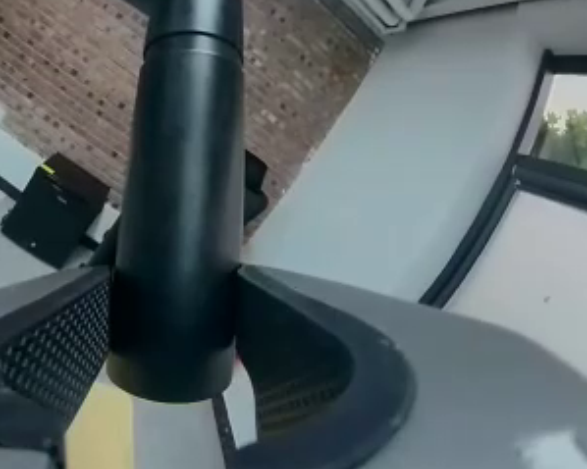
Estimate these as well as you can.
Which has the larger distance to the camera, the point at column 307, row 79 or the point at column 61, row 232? The point at column 307, row 79
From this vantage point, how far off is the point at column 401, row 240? 4.8 ft
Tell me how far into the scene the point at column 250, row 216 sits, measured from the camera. 5.6 ft
